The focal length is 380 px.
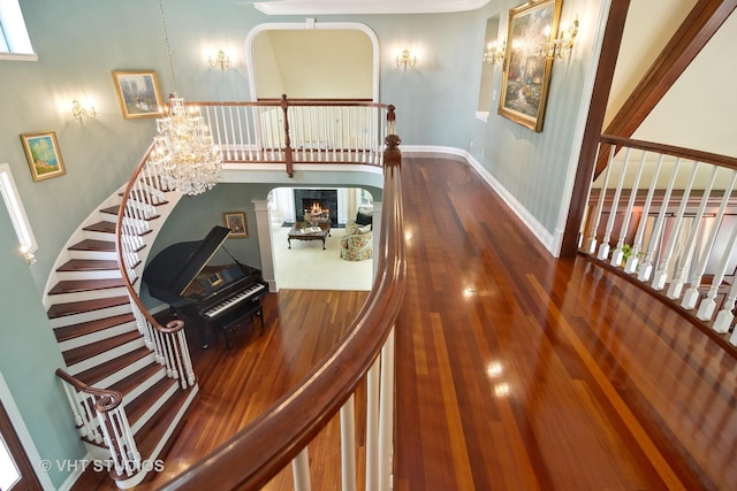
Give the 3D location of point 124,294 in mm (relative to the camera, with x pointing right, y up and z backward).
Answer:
(-3732, -759, -5895)

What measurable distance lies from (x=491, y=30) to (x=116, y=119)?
6432 mm

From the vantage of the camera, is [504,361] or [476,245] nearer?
[504,361]

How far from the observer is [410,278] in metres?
2.80

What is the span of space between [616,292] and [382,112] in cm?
544

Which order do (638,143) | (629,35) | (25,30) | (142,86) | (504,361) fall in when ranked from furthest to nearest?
(142,86) > (25,30) > (629,35) > (638,143) > (504,361)

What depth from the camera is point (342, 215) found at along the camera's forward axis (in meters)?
13.6

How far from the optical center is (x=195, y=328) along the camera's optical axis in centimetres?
710

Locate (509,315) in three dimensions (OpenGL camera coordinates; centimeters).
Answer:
(87, -44, -238)

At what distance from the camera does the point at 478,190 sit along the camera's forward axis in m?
5.12

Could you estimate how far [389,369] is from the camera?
89cm

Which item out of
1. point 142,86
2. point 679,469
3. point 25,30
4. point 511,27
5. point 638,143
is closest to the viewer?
point 679,469

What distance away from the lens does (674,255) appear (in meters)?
4.73

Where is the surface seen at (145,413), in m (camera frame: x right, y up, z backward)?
(-2.73, -2.06, -4.71)

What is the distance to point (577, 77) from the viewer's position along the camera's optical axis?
9.53ft

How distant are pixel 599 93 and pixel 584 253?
1240mm

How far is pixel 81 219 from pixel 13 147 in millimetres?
1460

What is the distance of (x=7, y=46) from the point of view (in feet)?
17.8

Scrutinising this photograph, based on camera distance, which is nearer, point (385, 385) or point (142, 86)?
point (385, 385)

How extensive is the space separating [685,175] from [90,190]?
8.67 meters

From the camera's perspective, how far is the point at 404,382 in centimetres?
181

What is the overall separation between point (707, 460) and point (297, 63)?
10.4 m

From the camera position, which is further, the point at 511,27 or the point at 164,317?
the point at 164,317
